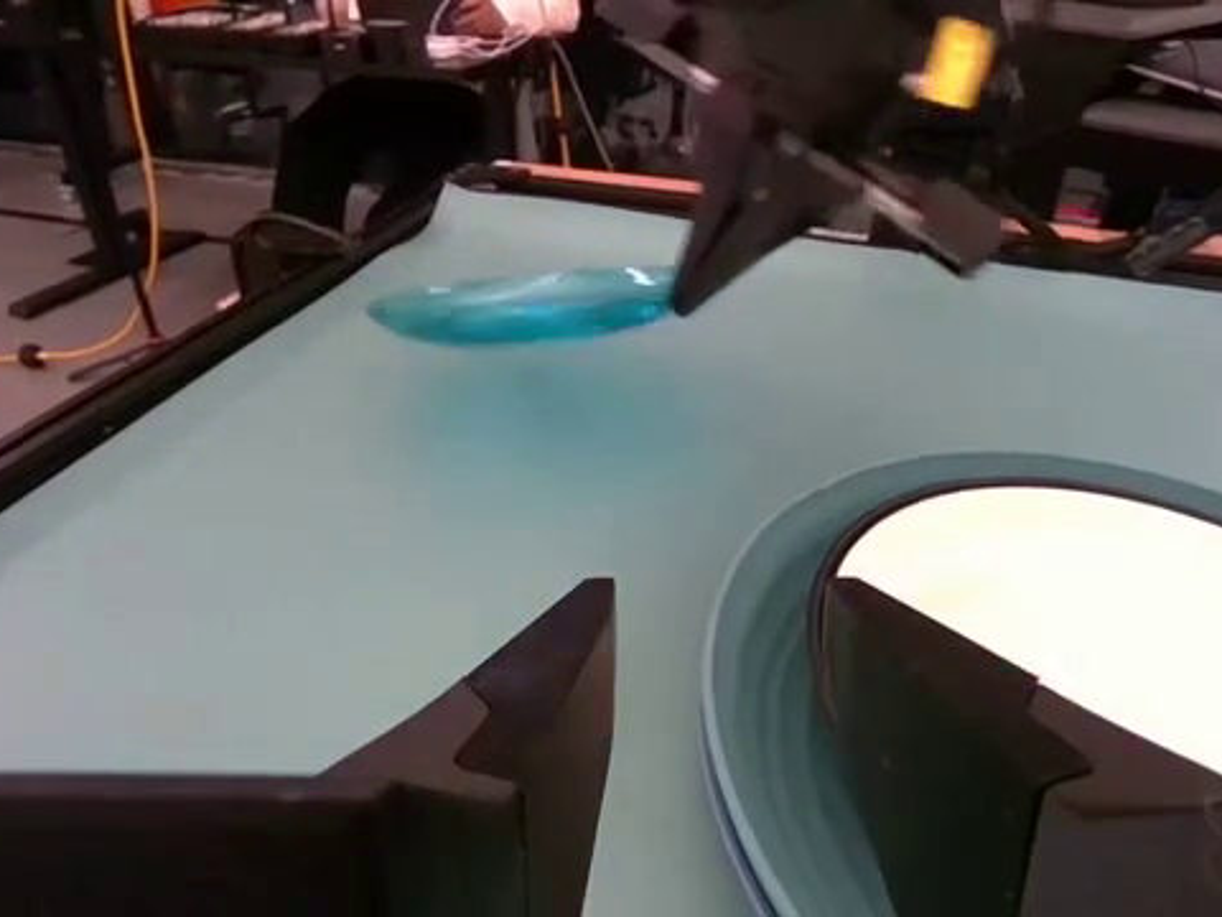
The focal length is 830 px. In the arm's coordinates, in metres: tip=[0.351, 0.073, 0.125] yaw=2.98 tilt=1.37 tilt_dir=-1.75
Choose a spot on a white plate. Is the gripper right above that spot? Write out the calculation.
White plate: at (1144, 612)
Going straight down, the gripper lands: below the picture
Offset right in the picture ≈ 0.166 m
Offset up in the picture ≈ 0.127 m
Picture right, in the arm's axes = (cos(yaw), sin(yaw)) = (cos(2.98), sin(2.98)) = (-0.987, 0.161)
Picture up, in the arm's axes = (-sin(yaw), cos(yaw)) = (-0.161, -0.987)
Move = offset right · picture right + offset up · picture up = 0.166 · (-0.987, 0.161) + 0.127 · (-0.161, -0.987) = (-0.184, -0.099) m
Goal = tip + move = (0.351, 0.073) + (-0.184, -0.099) = (0.167, -0.026) m
Distance to move = √((-0.184)² + (-0.099)²) = 0.209 m
Lined up (within 0.02 m)? 0.209 ≥ 0.02, so no
